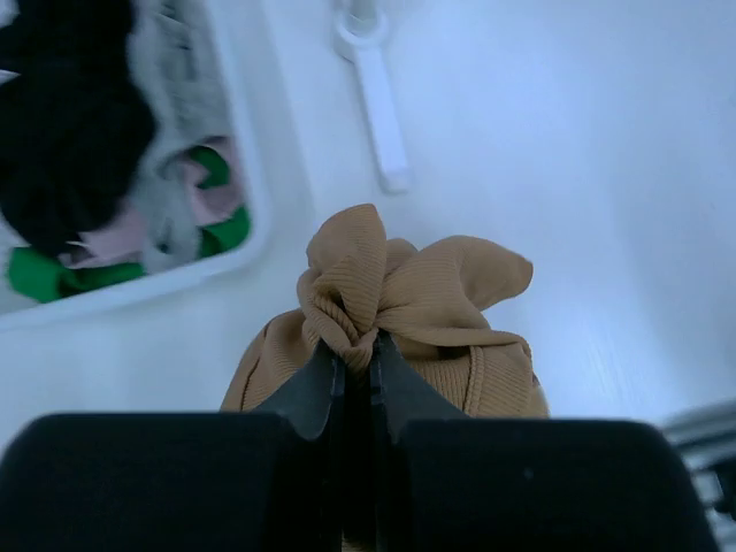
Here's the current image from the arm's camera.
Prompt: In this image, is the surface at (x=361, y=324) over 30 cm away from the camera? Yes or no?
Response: No

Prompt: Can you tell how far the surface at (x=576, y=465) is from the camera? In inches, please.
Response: 1.3 in

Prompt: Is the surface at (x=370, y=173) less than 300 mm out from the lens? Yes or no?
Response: No

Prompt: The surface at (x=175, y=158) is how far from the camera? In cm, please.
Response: 37.3 cm

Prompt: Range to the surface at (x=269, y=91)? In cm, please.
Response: 48.7 cm

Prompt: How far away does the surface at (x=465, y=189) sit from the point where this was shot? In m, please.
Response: 0.465 m

